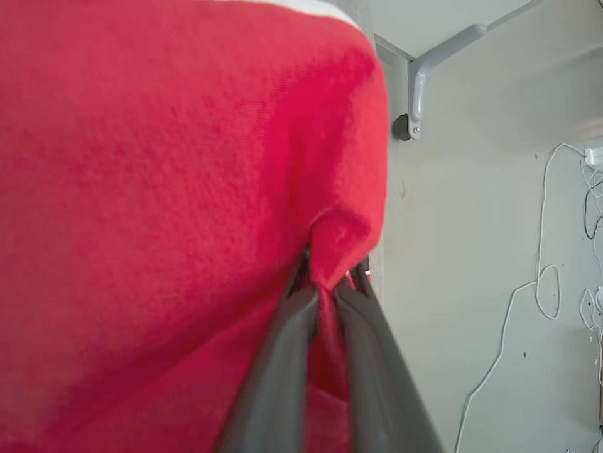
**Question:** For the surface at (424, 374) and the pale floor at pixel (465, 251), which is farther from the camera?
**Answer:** The pale floor at pixel (465, 251)

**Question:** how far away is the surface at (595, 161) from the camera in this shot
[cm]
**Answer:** 174.3 centimeters

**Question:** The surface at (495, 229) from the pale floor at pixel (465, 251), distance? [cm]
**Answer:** 21.4 centimeters

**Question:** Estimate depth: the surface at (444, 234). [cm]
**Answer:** 87.2 centimeters

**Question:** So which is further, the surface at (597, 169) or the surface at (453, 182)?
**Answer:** The surface at (597, 169)

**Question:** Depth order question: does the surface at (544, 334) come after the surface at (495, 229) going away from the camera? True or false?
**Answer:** True

